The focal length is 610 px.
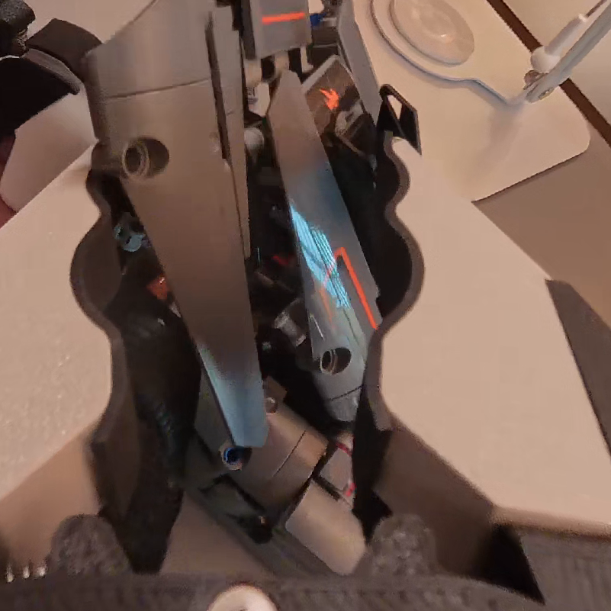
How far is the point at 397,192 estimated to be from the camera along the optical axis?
11.4 centimetres

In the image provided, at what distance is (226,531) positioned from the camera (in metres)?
0.219

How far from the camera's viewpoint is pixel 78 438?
6.9 centimetres

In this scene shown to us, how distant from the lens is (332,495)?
185mm

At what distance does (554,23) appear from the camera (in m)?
0.469

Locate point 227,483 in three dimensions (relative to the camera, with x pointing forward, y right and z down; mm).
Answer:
(188, -24, 50)

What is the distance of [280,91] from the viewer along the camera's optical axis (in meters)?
0.126

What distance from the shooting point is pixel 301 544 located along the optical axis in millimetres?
182

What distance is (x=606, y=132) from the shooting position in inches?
16.97

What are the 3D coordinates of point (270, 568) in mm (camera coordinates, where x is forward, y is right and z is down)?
(221, -14, 84)

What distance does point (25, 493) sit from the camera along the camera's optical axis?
0.065 metres

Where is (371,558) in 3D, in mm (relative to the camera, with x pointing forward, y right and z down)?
(64, 6, 23)
